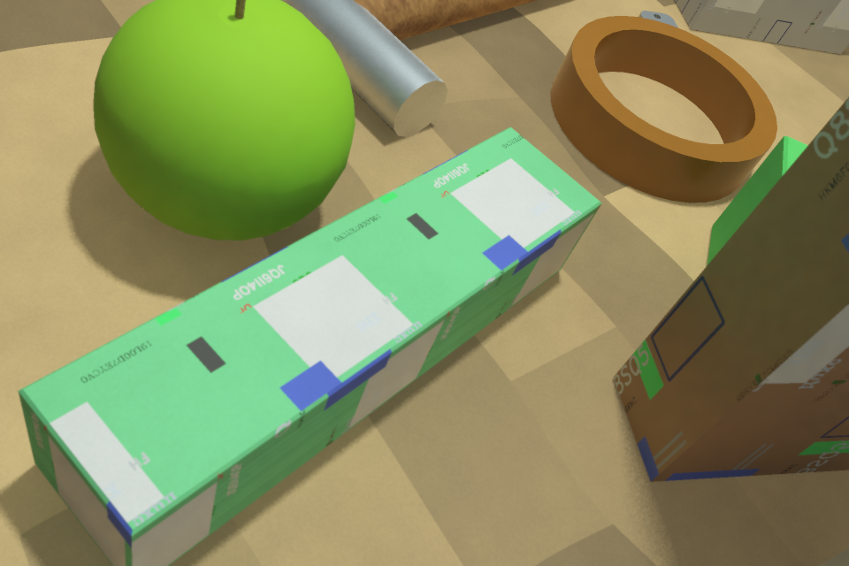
The distance between the lens and the box near (294, 349) is 199 millimeters.
The distance between the lens and pixel (478, 423) is 245 millimeters.
The distance between the lens and pixel (407, 399) is 244 millimeters.
The distance between the lens and pixel (294, 325) is 204 millimeters.
The distance between the lens and pixel (317, 183) is 235 millimeters.
